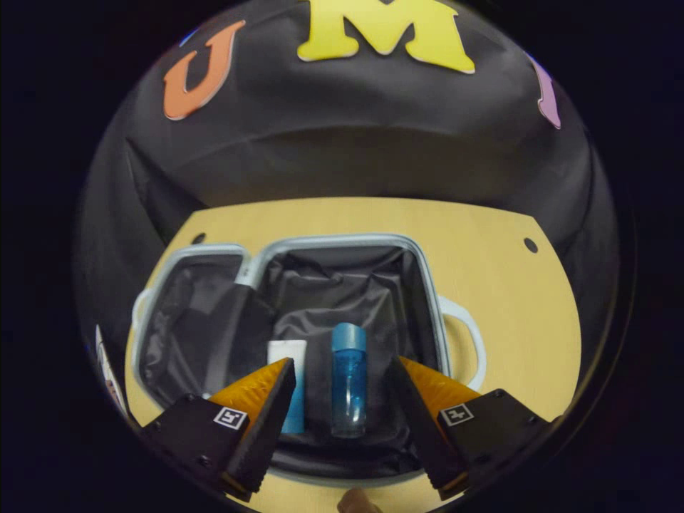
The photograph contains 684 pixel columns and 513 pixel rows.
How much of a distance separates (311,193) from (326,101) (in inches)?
10.94

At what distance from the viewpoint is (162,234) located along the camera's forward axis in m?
0.51

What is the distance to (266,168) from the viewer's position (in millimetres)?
528

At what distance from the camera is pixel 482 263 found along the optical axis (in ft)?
1.28

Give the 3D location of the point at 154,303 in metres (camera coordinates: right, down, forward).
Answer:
(-0.289, 0.072, 0.266)

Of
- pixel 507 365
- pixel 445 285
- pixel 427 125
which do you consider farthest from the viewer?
pixel 427 125

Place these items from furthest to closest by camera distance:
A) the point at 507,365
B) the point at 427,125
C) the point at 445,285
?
1. the point at 427,125
2. the point at 445,285
3. the point at 507,365

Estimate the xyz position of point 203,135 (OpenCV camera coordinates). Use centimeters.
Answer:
(-31.0, -32.7, 39.8)

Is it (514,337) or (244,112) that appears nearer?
(514,337)

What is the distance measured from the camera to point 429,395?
0.09 m

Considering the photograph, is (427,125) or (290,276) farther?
(427,125)

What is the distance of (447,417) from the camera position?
6.1 centimetres

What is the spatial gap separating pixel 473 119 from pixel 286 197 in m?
0.53

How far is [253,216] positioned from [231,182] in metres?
0.13

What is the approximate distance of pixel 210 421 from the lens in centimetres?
5.6

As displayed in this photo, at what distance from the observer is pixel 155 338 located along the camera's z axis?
236mm

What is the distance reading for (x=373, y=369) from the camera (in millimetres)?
231

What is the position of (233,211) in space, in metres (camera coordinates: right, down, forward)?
(-0.276, -0.136, 0.548)

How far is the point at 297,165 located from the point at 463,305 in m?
0.51

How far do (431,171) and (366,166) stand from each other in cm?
16.8

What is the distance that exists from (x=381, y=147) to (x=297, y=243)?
0.38 m

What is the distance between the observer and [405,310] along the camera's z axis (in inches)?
11.17
